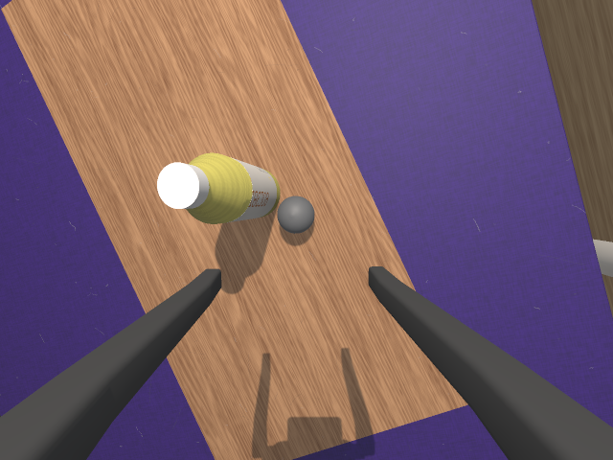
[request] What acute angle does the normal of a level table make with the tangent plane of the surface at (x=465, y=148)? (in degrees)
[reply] 90°
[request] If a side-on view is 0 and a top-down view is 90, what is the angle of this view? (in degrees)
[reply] 79°
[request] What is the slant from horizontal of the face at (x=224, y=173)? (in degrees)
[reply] 64°
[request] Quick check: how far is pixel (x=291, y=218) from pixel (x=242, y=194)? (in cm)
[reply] 7.8cm
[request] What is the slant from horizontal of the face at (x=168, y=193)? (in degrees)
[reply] 0°
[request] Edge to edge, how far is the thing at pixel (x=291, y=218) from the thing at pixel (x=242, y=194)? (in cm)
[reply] 0.7cm
